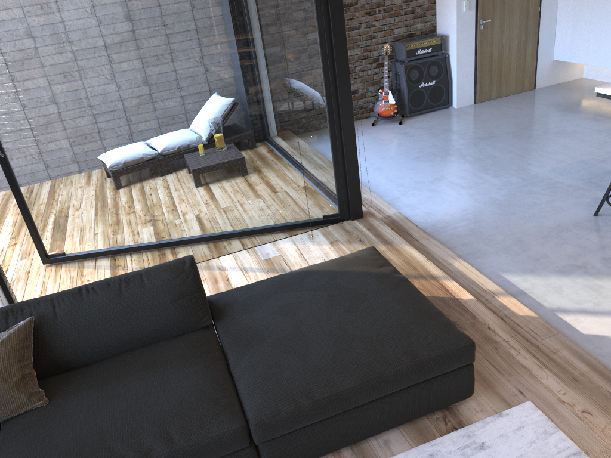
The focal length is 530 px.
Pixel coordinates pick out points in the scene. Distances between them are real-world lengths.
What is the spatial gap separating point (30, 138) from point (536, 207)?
394 centimetres

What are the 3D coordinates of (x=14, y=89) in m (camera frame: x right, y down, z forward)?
(-1.99, -1.01, 3.62)

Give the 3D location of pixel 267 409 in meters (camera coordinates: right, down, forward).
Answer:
(-0.15, 0.67, 2.06)

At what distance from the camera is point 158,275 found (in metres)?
2.46

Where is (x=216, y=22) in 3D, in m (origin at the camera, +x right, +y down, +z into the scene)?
(-0.58, -1.41, 3.48)

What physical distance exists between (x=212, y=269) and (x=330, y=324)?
1.57 metres

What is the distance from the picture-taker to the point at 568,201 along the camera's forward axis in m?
4.39

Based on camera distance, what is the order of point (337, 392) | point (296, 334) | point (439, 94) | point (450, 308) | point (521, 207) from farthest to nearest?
point (439, 94) → point (521, 207) → point (450, 308) → point (296, 334) → point (337, 392)

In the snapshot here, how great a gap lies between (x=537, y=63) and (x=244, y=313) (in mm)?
6457

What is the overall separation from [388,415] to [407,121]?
5261mm

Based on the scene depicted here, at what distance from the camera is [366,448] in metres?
2.25

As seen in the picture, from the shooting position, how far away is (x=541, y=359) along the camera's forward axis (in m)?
2.57

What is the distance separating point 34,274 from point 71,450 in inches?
102

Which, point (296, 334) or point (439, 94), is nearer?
point (296, 334)

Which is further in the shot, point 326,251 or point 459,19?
point 459,19

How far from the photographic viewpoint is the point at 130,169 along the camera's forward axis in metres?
3.92

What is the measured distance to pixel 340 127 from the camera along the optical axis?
3.82 meters

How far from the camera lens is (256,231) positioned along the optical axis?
4.19 meters

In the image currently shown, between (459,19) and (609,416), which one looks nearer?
(609,416)

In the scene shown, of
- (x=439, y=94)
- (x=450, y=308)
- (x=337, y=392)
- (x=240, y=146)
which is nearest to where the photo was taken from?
(x=337, y=392)

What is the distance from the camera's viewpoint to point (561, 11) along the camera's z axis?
6976 millimetres

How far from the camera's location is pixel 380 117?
6.87 meters

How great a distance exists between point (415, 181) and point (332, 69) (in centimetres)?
188
